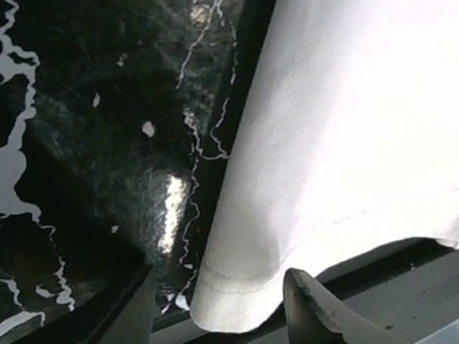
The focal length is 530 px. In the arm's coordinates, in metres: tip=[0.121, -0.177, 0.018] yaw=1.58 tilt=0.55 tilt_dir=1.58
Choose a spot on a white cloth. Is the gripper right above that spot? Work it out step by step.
White cloth: pixel (455, 61)
Spot straight below the gripper: (215, 275)
Offset right in the image ≈ 0.075 m
Offset up in the image ≈ 0.044 m
Image right, in the arm's axes = (cos(yaw), sin(yaw)) = (cos(1.58), sin(1.58)) = (-0.009, 1.000)
Image up, in the arm's axes = (-sin(yaw), cos(yaw)) = (-1.000, -0.009)
Move = offset right × image right + offset up × image up = 0.075 × (-0.009, 1.000) + 0.044 × (-1.000, -0.009) = (-0.045, 0.075) m
Target = tip + move = (0.121, -0.177) + (-0.045, 0.075) = (0.076, -0.102) m
Length of the move = √((-0.045)² + 0.075²) = 0.087 m
Lined up (within 0.02 m)? 0.087 ≥ 0.02, so no
